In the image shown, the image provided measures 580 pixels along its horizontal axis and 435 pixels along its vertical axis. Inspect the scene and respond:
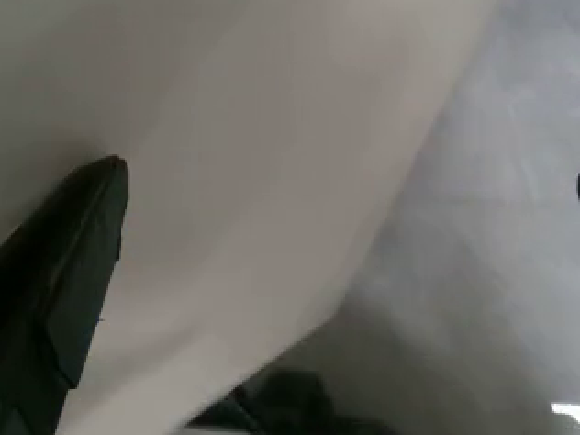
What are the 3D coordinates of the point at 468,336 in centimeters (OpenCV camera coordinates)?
(20.6, 13.6, 69.1)

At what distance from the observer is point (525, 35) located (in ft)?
2.169

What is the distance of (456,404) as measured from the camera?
0.723 m

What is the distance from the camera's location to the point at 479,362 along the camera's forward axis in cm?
69.5

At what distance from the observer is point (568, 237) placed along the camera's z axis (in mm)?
645

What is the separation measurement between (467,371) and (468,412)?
5.8cm

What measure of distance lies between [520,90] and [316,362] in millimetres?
400

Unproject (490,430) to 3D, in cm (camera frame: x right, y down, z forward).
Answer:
(23.9, 25.1, 71.7)

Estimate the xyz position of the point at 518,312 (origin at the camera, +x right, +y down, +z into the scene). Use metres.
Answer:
(0.257, 0.107, 0.672)

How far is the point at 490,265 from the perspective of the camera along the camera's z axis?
66.7 centimetres

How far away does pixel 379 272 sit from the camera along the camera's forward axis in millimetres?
705

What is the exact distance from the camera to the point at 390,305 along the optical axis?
70.5cm

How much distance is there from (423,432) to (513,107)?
1.328ft

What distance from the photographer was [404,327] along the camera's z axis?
706mm

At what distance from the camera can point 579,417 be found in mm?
677
